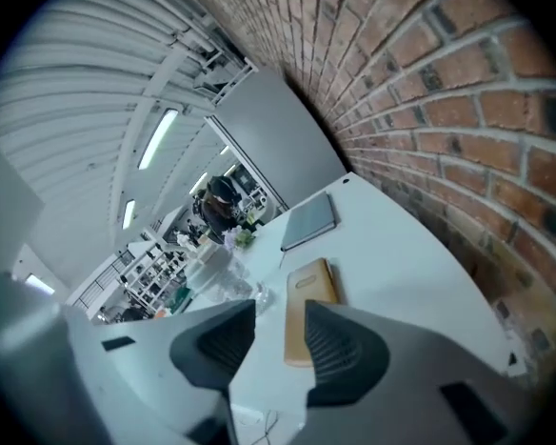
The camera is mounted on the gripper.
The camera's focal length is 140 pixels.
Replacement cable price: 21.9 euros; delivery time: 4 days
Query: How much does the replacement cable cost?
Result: 21.9 euros
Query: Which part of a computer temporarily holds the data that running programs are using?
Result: The RAM
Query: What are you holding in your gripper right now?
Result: Nothing, it looks empty.
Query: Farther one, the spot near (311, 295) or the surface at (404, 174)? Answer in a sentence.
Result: Of the spot near (311, 295) and the surface at (404, 174), the more distant from the viewpoint is the surface at (404, 174).
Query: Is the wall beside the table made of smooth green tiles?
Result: No, it's reddish-brown brick.
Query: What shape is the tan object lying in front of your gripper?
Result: It is a long rectangle with rounded corners.
